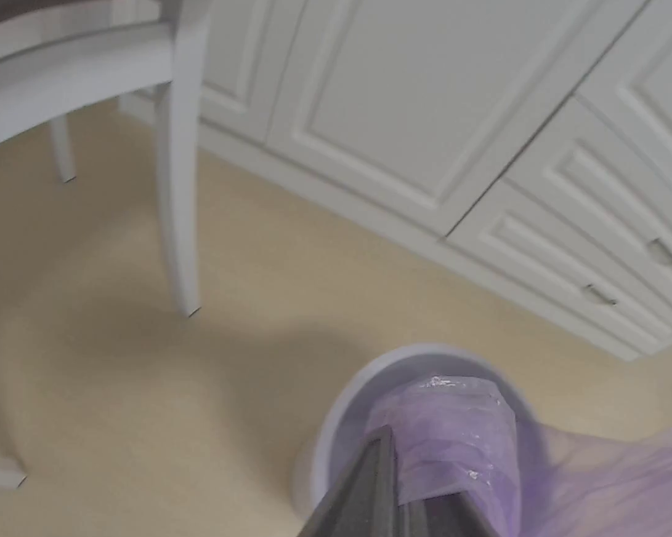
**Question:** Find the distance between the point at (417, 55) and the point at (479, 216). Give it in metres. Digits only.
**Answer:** 0.312

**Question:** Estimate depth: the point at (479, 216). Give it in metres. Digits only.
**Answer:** 0.561

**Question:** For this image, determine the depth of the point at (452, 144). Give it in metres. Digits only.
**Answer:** 0.480

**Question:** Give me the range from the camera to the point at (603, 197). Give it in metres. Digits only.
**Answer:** 0.429

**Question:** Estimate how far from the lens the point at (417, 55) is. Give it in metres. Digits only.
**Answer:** 0.398

